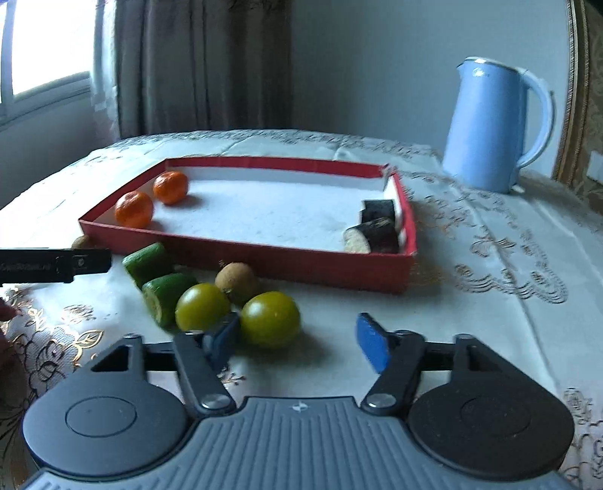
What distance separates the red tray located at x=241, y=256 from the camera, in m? around 0.197 m
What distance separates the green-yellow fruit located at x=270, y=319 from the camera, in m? around 0.147 m
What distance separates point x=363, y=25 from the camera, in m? around 0.896 m
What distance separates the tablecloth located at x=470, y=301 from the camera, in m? around 0.191 m
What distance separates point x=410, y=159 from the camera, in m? around 0.495 m
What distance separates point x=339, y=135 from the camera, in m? around 0.630 m
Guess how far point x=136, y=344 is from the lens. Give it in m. around 0.078 m
